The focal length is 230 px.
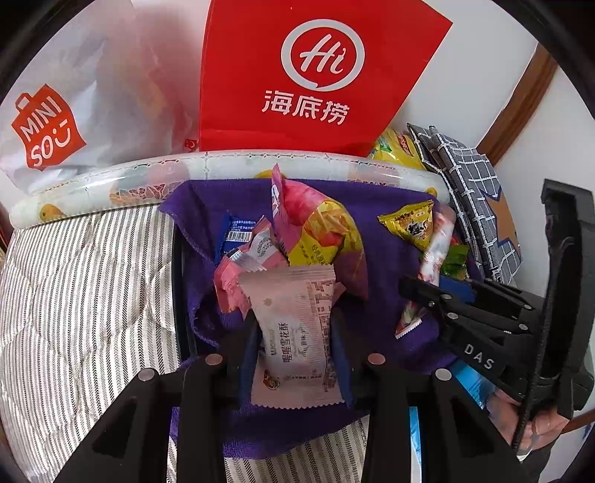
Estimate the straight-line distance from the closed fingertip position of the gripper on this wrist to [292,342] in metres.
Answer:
0.031

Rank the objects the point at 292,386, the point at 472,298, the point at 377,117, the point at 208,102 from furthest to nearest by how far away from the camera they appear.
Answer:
the point at 377,117 > the point at 208,102 > the point at 472,298 > the point at 292,386

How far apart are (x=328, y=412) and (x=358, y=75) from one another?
30.1cm

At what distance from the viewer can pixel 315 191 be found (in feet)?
0.571

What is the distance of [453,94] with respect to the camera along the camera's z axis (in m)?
0.291

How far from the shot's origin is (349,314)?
0.618 ft

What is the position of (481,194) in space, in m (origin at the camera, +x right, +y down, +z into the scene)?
(0.386, -0.130, 0.338)

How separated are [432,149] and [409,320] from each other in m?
0.316

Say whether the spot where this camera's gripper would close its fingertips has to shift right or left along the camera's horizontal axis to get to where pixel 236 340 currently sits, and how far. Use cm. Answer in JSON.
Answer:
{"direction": "left", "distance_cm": 2.3}

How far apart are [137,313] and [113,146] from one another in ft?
0.516

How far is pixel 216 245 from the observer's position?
18.0cm

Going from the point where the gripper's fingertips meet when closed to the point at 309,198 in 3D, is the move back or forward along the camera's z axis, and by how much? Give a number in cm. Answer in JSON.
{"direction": "forward", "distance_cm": 3.8}

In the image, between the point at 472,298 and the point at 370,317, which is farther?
the point at 370,317

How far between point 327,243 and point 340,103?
0.170 m

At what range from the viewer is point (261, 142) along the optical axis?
23.6 centimetres

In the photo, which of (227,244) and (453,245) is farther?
(453,245)

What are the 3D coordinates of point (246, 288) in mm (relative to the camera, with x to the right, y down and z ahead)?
(-24, 16, 112)

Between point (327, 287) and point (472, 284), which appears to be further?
point (472, 284)

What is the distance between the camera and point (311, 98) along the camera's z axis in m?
0.196

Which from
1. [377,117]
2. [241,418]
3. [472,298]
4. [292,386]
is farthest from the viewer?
[377,117]

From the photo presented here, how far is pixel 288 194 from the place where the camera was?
0.172m

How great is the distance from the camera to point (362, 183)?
0.243m

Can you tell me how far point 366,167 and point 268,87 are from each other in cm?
14.0

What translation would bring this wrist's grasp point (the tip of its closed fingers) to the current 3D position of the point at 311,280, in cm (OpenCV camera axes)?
(0.9, -2.3, -1.4)

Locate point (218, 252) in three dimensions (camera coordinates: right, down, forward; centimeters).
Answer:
(-6.0, -0.4, 17.7)

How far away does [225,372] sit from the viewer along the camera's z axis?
0.229ft

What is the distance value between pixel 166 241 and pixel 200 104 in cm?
14.0
